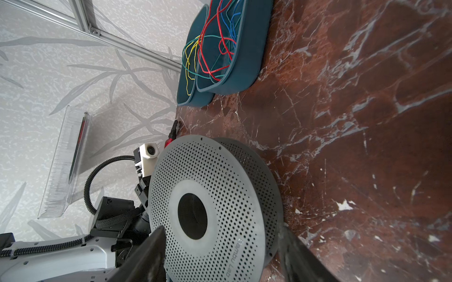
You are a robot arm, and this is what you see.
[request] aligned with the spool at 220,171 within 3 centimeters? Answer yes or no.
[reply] Yes
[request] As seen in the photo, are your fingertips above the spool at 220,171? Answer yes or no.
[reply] No
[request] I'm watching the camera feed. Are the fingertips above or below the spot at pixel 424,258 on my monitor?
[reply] Above
